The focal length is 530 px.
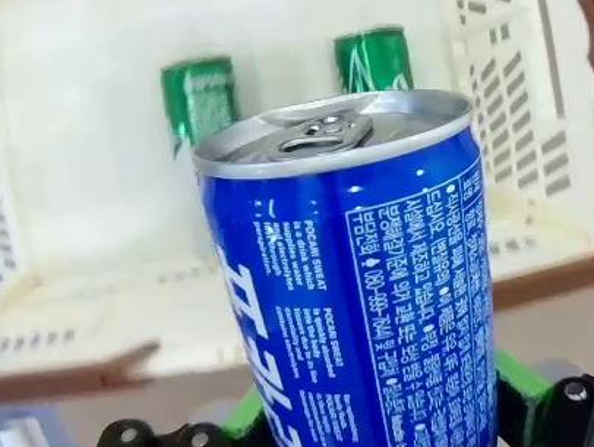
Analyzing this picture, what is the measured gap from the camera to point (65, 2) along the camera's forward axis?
370 millimetres

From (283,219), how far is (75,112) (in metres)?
0.36

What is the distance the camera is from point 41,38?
1.229 ft

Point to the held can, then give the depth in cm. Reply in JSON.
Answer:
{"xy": [353, 304], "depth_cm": 8.6}

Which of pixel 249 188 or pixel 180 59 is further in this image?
pixel 180 59

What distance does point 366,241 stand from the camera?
0.271 ft

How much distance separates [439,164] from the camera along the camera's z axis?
83 millimetres

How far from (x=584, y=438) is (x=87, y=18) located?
41.5cm

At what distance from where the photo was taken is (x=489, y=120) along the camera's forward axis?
34.0 cm

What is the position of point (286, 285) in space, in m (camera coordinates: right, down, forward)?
(-0.002, 0.010, 0.088)

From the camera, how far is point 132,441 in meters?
0.11

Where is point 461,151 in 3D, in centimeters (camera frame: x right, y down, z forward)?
(2.8, -1.2, 8.6)

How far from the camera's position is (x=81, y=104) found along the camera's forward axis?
385 millimetres

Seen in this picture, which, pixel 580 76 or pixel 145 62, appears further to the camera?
pixel 145 62

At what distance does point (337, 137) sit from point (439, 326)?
3.7cm

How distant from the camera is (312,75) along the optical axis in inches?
15.20

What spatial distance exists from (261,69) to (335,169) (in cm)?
32.5

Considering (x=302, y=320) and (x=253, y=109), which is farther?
(x=253, y=109)
